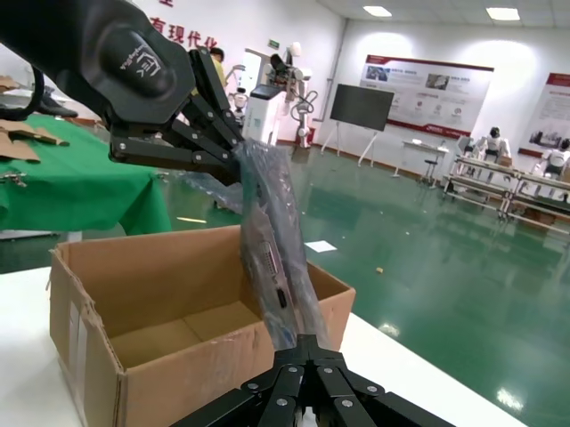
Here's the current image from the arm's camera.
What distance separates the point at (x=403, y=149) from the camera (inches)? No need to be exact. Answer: Around 272 in
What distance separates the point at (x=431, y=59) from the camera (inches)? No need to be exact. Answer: Around 261 in
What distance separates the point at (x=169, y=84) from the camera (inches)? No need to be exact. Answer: Around 10 in
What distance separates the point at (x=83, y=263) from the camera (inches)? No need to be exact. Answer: Around 17 in
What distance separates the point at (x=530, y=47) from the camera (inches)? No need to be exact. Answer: Around 227 in
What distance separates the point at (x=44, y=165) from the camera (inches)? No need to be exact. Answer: Around 46 in
